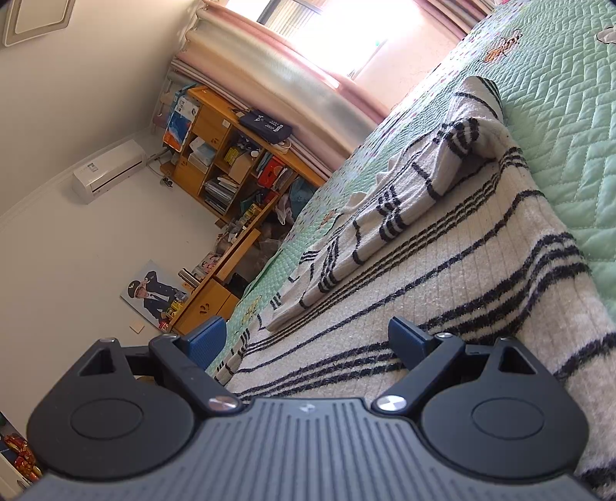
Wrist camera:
Can you tell if the air conditioner at (107, 168) is closer to the camera than the surface at (87, 336)?
=> no
Which is the more faraway one, the surface at (359, 44) or the surface at (351, 201)?
=> the surface at (359, 44)
At what distance from the camera does the surface at (115, 229) appear?
=> 2.04 m
